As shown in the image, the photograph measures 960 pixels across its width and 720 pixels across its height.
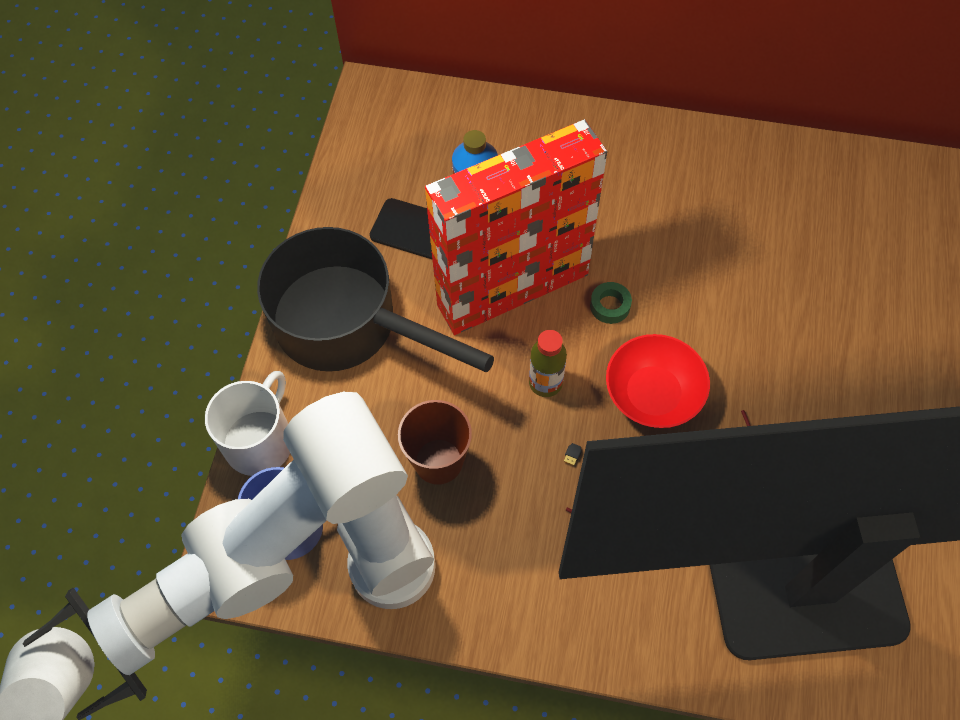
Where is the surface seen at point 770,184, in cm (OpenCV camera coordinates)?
(42.5, -25.6, 148.9)

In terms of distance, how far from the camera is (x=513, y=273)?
1.316 m

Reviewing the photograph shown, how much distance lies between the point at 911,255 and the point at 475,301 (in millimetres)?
625

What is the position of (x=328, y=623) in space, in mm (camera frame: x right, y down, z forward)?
(-181, 314, 1216)

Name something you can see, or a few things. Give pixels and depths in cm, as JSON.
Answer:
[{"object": "monitor", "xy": [773, 512], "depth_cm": 93.9}, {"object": "box", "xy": [515, 225], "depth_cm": 121.8}]

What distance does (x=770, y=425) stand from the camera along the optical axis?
75.7 centimetres

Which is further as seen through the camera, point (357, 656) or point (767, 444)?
point (357, 656)

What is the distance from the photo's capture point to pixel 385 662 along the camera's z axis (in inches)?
81.09

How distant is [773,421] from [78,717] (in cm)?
88.0

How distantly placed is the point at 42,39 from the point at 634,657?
2465 mm

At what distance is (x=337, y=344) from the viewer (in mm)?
1295

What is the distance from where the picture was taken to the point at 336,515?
2.872 ft

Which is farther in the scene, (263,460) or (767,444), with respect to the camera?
(263,460)

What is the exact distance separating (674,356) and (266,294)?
0.546m

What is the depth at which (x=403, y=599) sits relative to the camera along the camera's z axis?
3.920ft

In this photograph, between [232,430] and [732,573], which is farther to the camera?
[232,430]

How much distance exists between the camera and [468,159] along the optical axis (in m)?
1.377

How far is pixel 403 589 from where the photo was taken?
1198 millimetres
